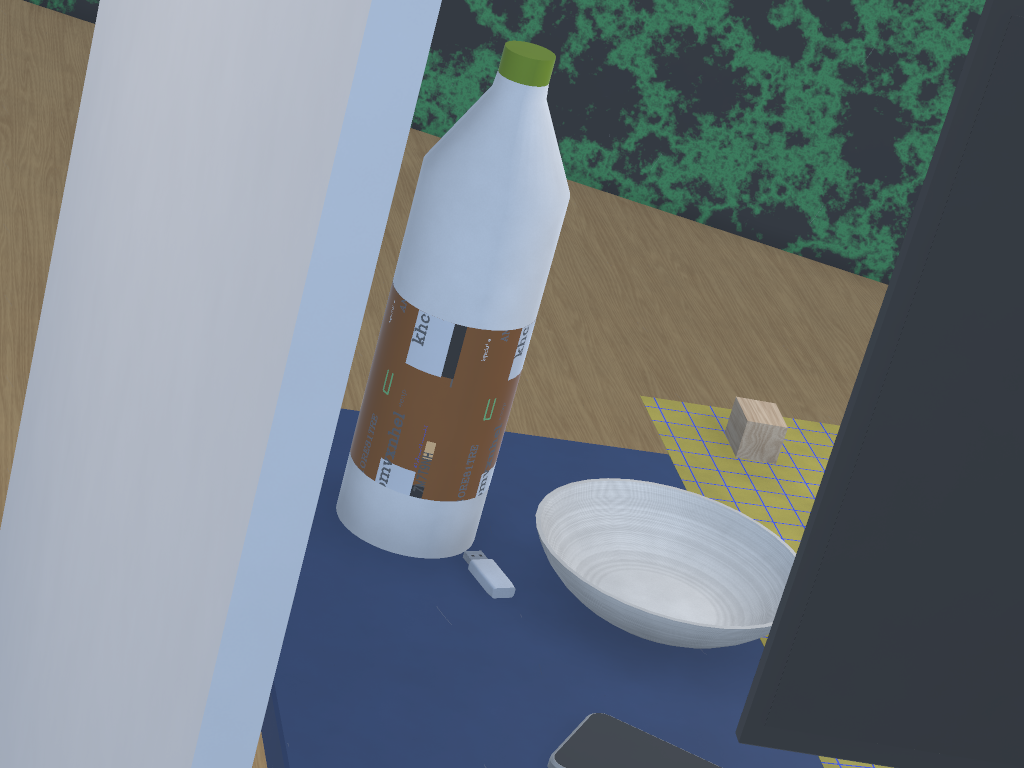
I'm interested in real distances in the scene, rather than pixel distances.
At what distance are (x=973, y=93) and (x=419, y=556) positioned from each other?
605 mm

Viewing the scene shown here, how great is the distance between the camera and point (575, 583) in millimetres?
1428

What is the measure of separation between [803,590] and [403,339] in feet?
1.42

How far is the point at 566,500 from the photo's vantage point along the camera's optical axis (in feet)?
4.99

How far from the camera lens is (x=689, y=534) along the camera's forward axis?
155.3 cm

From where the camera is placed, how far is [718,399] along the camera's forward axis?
12.349ft

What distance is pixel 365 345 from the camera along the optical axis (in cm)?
361.6

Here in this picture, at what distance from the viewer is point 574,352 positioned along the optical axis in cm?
378.8

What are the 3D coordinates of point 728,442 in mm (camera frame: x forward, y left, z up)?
(1747, -154, -42)

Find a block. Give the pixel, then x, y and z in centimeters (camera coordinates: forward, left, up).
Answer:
(756,430), at (171.9, -17.1, -3.3)

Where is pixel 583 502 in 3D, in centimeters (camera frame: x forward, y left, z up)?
(153.3, -4.5, -7.4)

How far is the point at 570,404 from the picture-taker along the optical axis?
3.61 metres

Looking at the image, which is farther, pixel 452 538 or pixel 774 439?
pixel 774 439

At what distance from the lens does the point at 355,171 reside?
0.73 metres

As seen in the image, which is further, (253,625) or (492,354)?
(492,354)

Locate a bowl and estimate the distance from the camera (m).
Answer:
(665, 561), 1.542 m

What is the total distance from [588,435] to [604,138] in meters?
1.07

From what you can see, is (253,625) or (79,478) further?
(79,478)

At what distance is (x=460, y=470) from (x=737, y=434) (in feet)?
1.08
